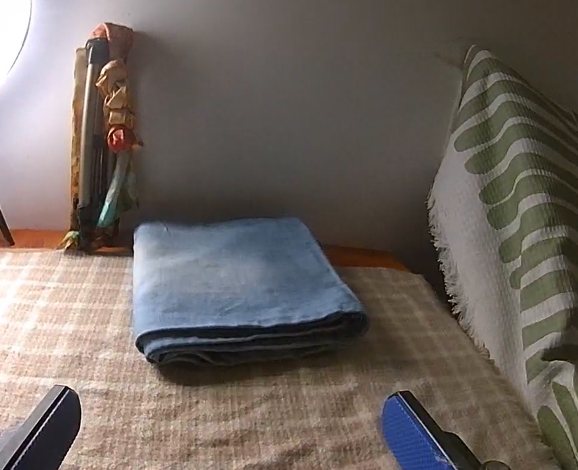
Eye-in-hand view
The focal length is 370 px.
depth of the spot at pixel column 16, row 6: 306 mm.
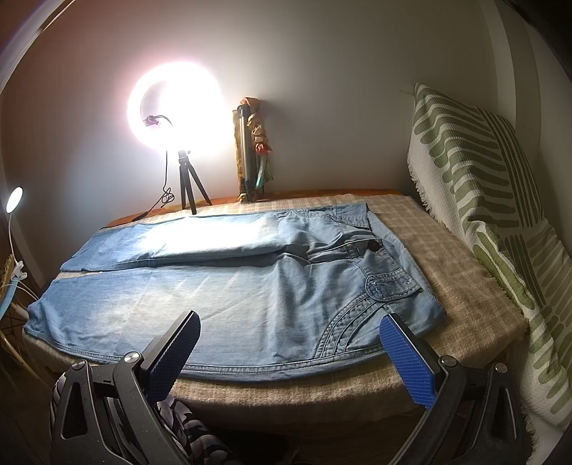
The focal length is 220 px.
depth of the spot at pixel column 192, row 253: 397 mm.
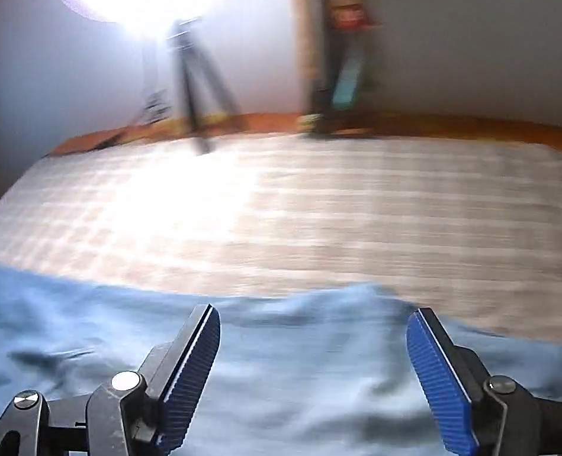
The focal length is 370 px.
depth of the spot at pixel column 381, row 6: 417 mm.
